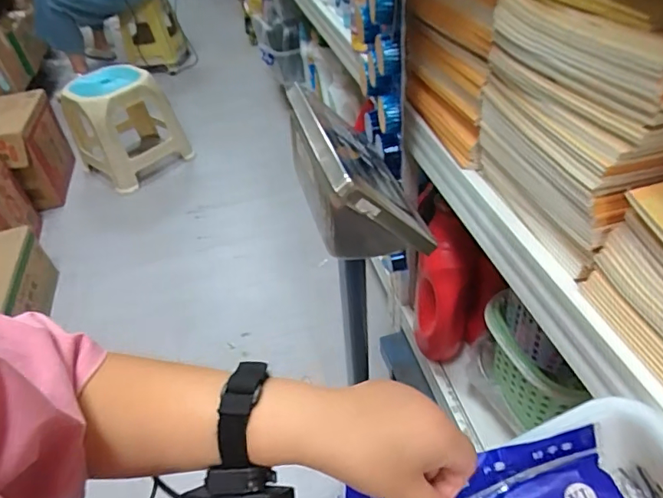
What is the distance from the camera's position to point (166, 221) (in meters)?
1.692

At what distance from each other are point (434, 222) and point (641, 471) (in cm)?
47.1

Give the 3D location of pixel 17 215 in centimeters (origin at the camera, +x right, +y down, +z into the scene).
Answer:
(-96.7, -10.3, 151.5)

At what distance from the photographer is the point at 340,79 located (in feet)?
4.280

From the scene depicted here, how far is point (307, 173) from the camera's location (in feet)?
1.775

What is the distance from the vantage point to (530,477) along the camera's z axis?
1.209 feet

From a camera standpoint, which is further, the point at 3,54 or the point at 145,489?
the point at 3,54

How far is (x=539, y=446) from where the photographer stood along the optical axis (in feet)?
1.176

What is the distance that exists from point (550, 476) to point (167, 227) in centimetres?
150.2

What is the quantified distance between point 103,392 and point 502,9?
43.9cm

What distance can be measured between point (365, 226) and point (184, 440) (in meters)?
0.274

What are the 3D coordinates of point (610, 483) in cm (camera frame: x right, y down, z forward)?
(20.5, 17.3, 35.6)

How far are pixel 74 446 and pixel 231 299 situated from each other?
1.201 m

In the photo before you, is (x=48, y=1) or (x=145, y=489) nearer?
(x=145, y=489)

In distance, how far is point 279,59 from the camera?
2068 mm

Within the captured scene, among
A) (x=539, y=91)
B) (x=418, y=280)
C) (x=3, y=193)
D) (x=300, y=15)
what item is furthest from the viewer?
(x=300, y=15)

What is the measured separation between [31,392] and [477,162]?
0.475 m

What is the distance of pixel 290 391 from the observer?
1.087ft

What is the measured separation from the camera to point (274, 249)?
1518mm

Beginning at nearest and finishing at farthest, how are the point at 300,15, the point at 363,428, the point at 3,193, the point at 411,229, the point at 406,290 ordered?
1. the point at 363,428
2. the point at 411,229
3. the point at 406,290
4. the point at 3,193
5. the point at 300,15

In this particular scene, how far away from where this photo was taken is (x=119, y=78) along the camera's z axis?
182.1 cm

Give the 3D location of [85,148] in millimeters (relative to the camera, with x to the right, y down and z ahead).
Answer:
(-909, -373, 1811)

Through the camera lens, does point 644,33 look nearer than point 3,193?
Yes
